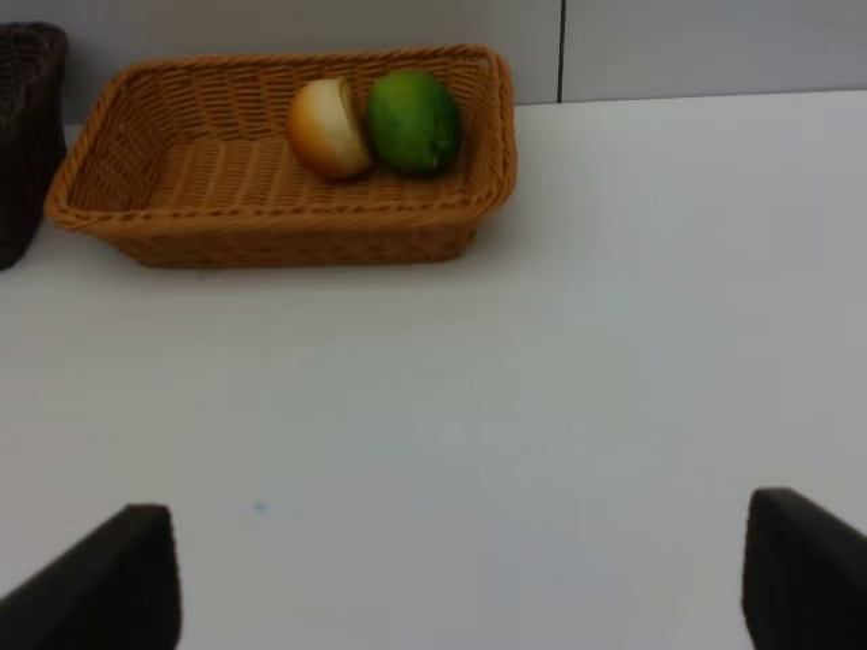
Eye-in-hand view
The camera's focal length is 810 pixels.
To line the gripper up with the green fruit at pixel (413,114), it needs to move 1.4 cm to the left.
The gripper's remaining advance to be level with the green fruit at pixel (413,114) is 43.6 cm.
